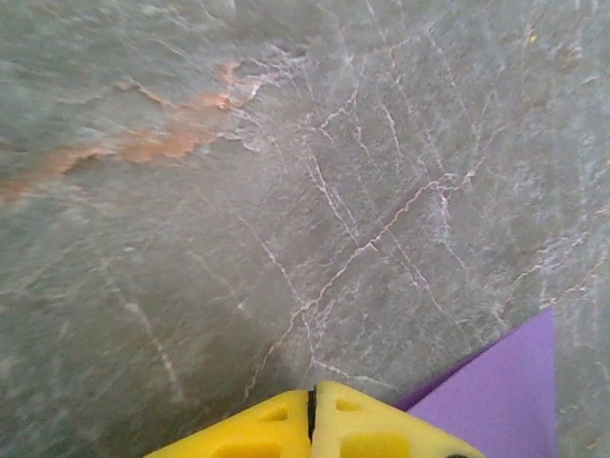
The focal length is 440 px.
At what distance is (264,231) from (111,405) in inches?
1.64

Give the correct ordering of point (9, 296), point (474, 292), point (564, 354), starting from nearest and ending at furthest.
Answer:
point (9, 296) < point (474, 292) < point (564, 354)

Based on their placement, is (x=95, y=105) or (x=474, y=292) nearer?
(x=95, y=105)

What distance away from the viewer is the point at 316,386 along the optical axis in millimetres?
88

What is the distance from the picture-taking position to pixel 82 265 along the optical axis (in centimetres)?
7.1

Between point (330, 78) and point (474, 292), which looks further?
point (474, 292)

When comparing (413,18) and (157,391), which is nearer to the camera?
(157,391)

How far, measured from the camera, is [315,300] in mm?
97

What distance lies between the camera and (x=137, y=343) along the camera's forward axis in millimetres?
77

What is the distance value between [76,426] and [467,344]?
0.340ft

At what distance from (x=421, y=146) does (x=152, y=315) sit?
2.94 inches

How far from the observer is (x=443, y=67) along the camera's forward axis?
4.45 inches

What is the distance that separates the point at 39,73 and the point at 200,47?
0.026 metres

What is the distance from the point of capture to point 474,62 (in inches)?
4.71

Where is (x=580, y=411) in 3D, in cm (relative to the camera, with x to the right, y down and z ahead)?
(11.5, 7.6, 17.7)

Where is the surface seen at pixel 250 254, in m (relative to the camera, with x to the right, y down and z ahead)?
(-0.011, 0.005, 0.087)

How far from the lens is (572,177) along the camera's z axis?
155mm

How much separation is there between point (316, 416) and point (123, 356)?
1.37 inches

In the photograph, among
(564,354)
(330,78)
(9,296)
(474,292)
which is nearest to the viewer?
(9,296)

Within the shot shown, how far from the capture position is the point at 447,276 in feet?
0.398

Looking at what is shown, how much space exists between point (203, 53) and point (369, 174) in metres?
0.045

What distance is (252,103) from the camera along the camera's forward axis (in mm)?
85

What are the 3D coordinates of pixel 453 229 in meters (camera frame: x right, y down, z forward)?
(0.041, 0.000, 0.121)
